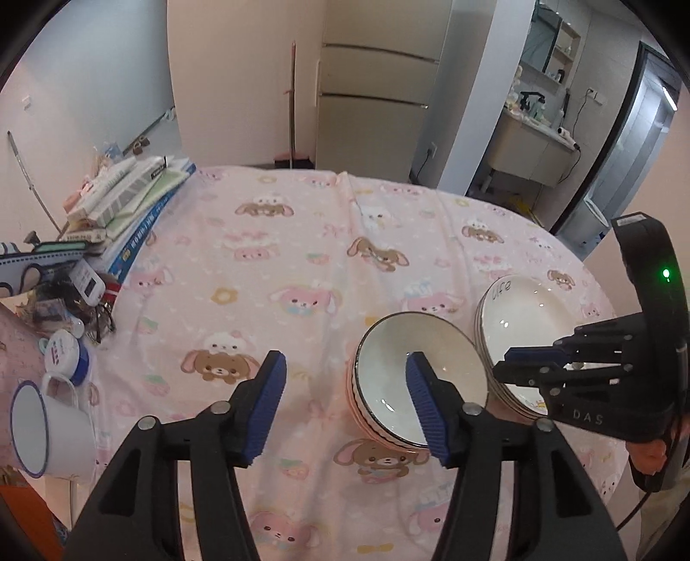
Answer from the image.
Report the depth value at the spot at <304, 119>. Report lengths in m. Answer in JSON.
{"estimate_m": 1.224}
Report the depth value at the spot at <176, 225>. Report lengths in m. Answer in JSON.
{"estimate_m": 0.365}
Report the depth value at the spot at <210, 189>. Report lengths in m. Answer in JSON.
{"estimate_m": 0.431}
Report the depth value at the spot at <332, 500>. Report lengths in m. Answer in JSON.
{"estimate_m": 0.189}
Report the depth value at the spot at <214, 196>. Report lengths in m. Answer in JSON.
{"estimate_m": 0.418}
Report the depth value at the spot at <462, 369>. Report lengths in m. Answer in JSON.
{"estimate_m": 0.206}
